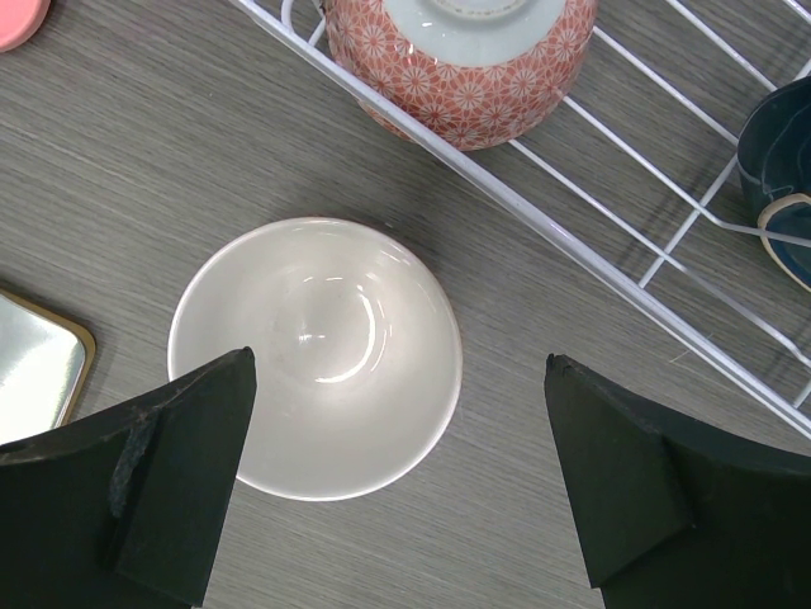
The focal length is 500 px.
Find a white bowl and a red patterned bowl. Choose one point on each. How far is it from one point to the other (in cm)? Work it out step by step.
White bowl: at (317, 355), depth ≈ 25.3 cm
Red patterned bowl: at (463, 64), depth ≈ 17.7 cm
Gap across the image ≈ 13.0 cm
Depth gap = 25.3 - 17.7 = 7.6 cm
Total distance = √(gap across the image² + depth gap²) = √(13.0² + 7.6²) = 15.1 cm
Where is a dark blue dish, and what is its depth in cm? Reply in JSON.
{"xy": [779, 178], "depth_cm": 18.4}
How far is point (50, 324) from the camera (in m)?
0.246
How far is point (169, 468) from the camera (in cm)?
9.6
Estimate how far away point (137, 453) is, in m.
0.085
